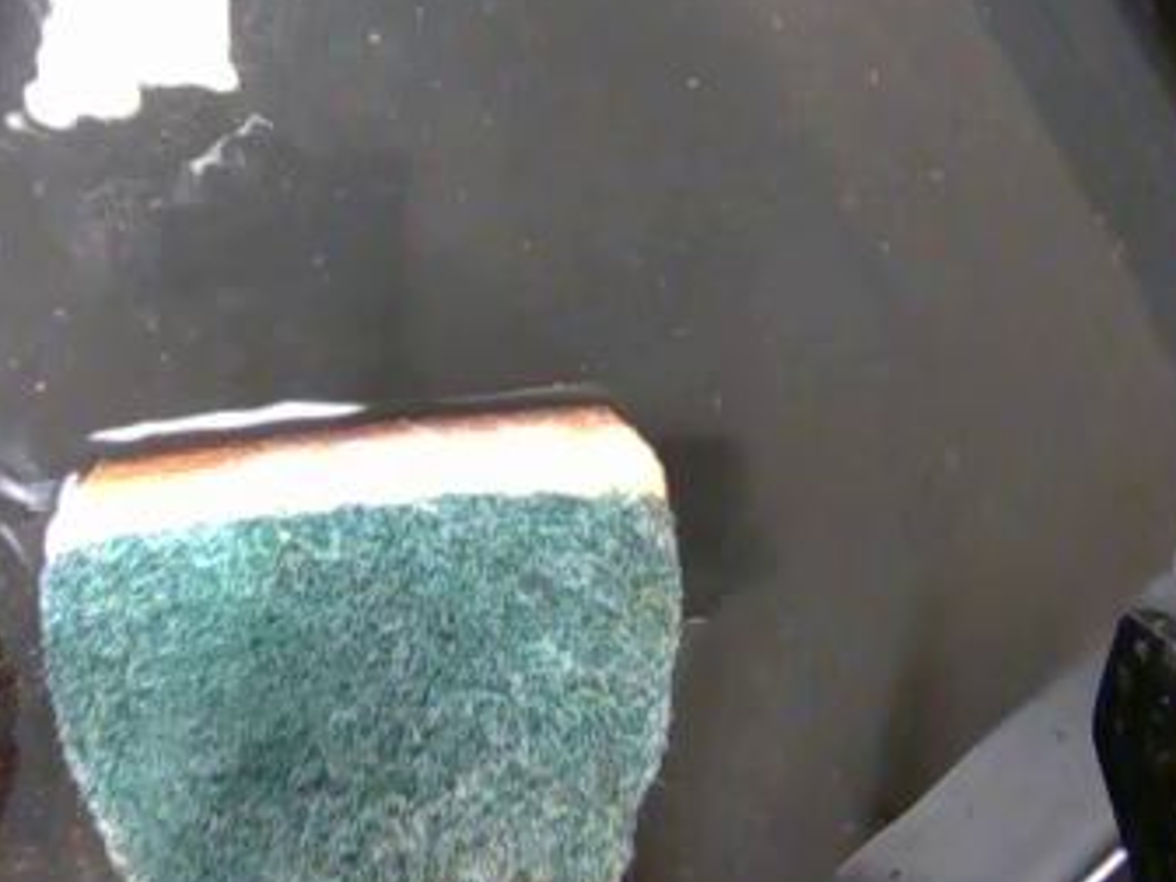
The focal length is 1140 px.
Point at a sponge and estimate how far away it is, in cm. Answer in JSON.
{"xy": [362, 603], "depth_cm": 9.7}
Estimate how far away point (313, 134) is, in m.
0.124
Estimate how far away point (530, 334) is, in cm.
12.9
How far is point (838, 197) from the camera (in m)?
0.137
